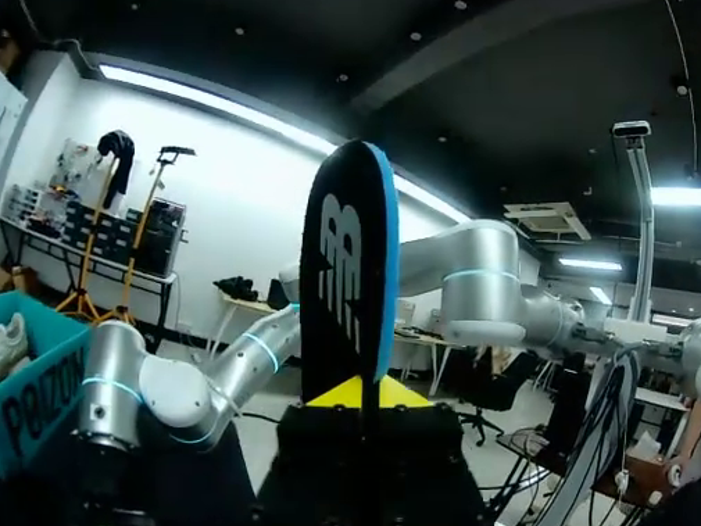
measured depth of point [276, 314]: 59 cm
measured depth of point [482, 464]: 178 cm
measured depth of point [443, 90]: 250 cm
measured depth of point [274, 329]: 55 cm
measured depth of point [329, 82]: 288 cm
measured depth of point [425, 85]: 251 cm
